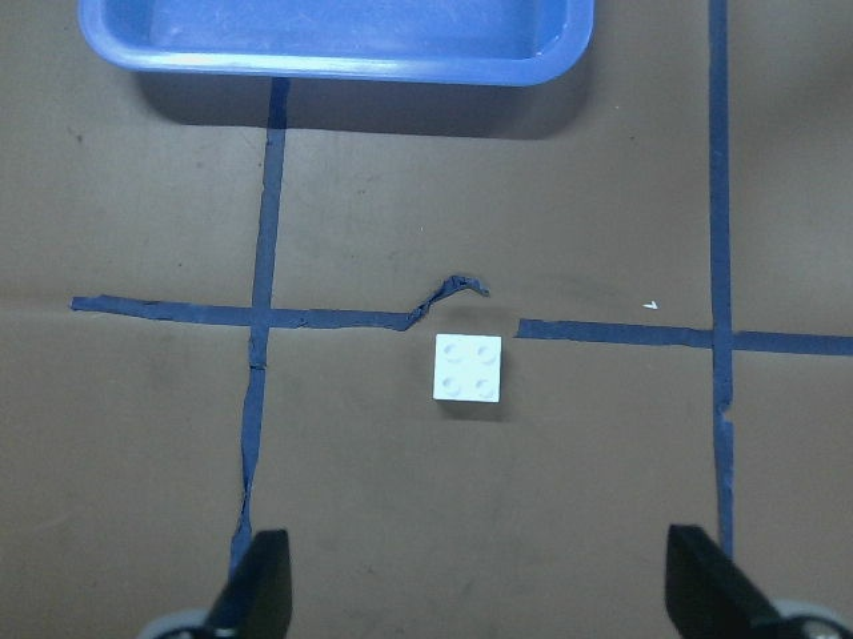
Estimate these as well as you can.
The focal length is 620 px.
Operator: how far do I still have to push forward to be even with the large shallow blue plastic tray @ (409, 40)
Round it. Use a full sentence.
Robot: Projected onto the approach axis, the distance from the fingertips to the large shallow blue plastic tray @ (409, 40) comes to 20 centimeters.
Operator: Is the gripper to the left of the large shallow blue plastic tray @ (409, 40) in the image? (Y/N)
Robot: N
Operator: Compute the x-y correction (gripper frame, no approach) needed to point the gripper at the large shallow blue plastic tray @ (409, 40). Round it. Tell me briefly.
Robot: It's 2 centimeters to the left and 19 centimeters up.
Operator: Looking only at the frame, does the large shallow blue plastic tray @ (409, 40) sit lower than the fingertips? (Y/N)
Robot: N.
